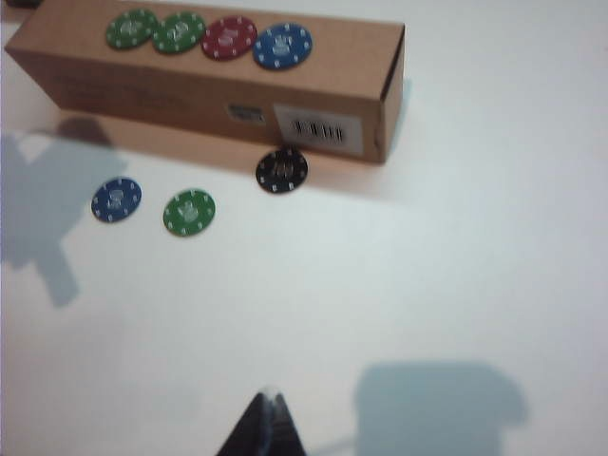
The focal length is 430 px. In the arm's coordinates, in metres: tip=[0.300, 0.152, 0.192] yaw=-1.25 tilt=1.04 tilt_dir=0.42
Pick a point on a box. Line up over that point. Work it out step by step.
Box: pixel (334, 104)
Where the gripper would land: (343, 432)
Offset right in the picture ≈ 0.004 m
Offset up in the picture ≈ 0.179 m
Picture right, in the arm's axes = (cos(yaw), sin(yaw)) = (cos(-1.25), sin(-1.25)) = (0.315, -0.949)
Picture up, in the arm's axes = (-sin(yaw), cos(yaw)) = (0.949, 0.315)
Move = offset right * picture right + offset up * picture up = 0.004 * (0.315, -0.949) + 0.179 * (0.949, 0.315) = (0.171, 0.053) m
Target = tip + move = (0.300, 0.152) + (0.171, 0.053) = (0.471, 0.205) m
Distance to move = sqrt(0.171^2 + 0.053^2) = 0.179 m
Lined up to begin with (within 0.02 m)? 0.179 >= 0.02, so no
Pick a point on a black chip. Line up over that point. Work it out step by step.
Black chip: pixel (281, 170)
Where the gripper would land: (343, 432)
Offset right in the picture ≈ -0.043 m
Offset up in the picture ≈ 0.172 m
Picture right, in the arm's axes = (cos(yaw), sin(yaw)) = (cos(-1.25), sin(-1.25)) = (0.315, -0.949)
Picture up, in the arm's axes = (-sin(yaw), cos(yaw)) = (0.949, 0.315)
Move = offset right * picture right + offset up * picture up = -0.043 * (0.315, -0.949) + 0.172 * (0.949, 0.315) = (0.150, 0.095) m
Target = tip + move = (0.300, 0.152) + (0.150, 0.095) = (0.450, 0.247) m
Distance to move = sqrt(0.150^2 + 0.095^2) = 0.178 m
Lined up to begin with (within 0.02 m)? 0.178 >= 0.02, so no
